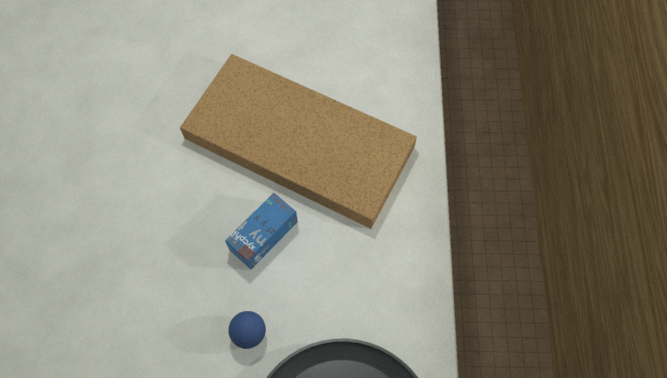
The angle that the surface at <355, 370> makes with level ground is 0 degrees.
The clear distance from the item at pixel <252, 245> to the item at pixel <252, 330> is 5.2 cm.
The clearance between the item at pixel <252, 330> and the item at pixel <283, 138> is 15.1 cm.
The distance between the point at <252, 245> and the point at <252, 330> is 9.4 cm.
